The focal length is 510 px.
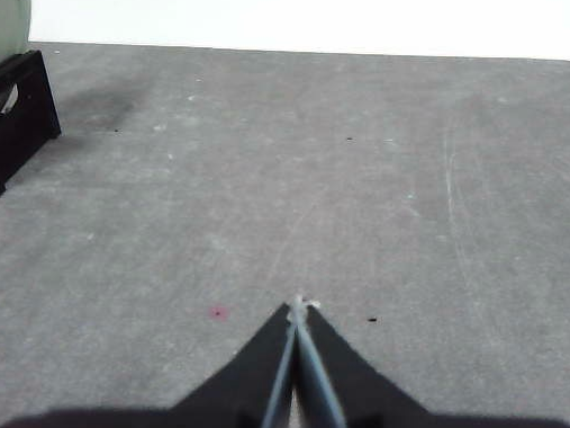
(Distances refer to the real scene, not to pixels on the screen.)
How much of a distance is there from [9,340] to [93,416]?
25.3 cm

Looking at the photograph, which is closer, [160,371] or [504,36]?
[160,371]

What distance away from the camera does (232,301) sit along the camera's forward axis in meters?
0.30

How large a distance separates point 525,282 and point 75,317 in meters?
0.27

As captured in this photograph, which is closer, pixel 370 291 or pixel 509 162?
pixel 370 291

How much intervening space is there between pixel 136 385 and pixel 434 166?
0.31 meters

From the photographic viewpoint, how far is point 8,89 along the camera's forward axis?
41.3cm

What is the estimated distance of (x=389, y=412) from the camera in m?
0.08

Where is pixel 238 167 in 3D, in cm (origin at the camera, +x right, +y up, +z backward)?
(-4.0, 4.0, -43.8)

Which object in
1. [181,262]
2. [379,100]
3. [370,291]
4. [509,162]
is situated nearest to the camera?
[370,291]

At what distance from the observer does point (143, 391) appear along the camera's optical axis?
24.8 cm

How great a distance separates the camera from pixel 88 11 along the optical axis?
0.71 m

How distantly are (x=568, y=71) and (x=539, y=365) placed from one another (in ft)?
1.82

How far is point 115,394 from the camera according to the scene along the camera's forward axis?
246 millimetres

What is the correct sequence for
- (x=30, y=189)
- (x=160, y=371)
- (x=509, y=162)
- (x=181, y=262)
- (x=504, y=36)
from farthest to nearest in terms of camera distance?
(x=504, y=36), (x=509, y=162), (x=30, y=189), (x=181, y=262), (x=160, y=371)

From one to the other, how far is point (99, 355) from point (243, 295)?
0.276 feet

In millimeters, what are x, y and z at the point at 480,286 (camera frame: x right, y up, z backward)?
(122, -45, -313)

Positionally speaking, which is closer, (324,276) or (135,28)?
(324,276)

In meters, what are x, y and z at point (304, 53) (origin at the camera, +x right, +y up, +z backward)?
(0.027, 0.228, -0.720)

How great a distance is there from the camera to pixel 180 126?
0.50 meters

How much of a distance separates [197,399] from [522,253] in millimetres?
313

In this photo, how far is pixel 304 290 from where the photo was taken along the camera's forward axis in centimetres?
30.9

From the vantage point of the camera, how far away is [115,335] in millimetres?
277
